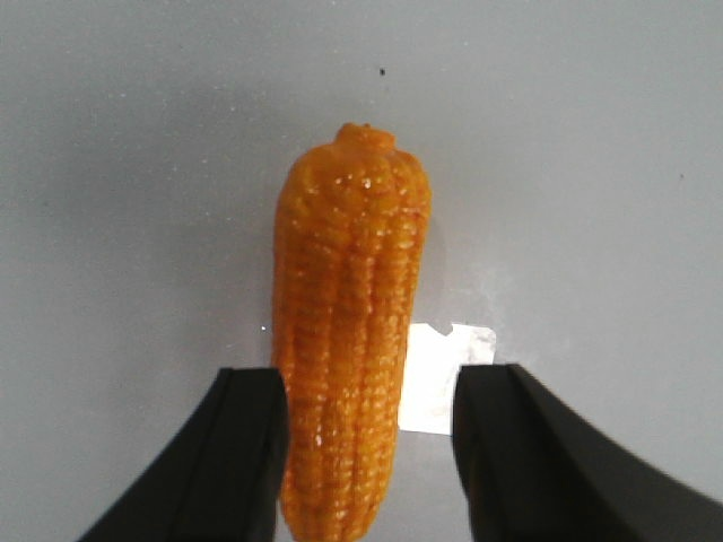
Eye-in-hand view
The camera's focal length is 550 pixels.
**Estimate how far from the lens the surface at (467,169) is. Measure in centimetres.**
19.3 cm, roughly.

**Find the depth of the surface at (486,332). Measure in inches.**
7.9 in.

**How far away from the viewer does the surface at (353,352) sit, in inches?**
The surface at (353,352) sits about 6.1 in away.

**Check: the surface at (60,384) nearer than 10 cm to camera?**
No.

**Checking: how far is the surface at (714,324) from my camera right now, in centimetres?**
Looks like 20.3 cm.

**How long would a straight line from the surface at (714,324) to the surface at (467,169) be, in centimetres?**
Straight line: 10.7 cm.

